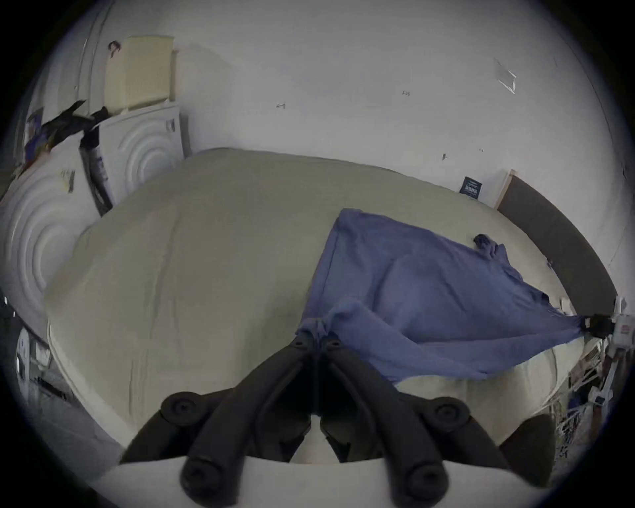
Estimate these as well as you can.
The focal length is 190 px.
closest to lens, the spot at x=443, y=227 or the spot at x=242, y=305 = The spot at x=242, y=305.
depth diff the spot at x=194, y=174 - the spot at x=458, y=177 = -14.2 inches.
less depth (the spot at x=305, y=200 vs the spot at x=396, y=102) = The spot at x=305, y=200.
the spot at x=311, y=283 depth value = 11.2 inches.
